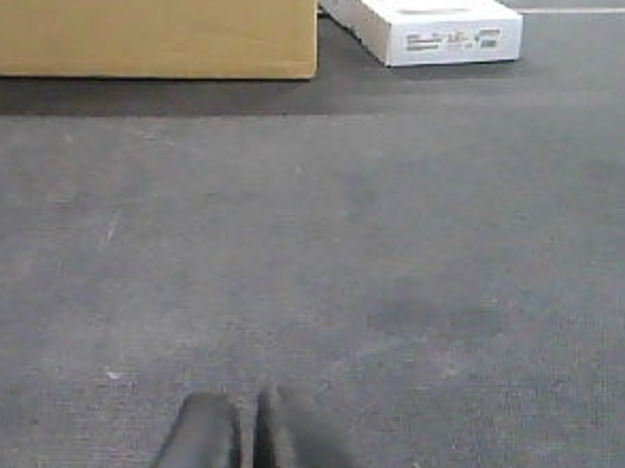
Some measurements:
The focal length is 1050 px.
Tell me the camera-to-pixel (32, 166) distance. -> About 0.771 meters
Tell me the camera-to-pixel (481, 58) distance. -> About 1.076 meters
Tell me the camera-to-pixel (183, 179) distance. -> About 0.749 meters
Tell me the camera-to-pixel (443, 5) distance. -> About 1.120 meters
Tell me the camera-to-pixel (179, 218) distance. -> About 0.678 meters
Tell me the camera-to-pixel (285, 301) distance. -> About 0.570 meters
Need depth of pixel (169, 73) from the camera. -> About 1.000 meters
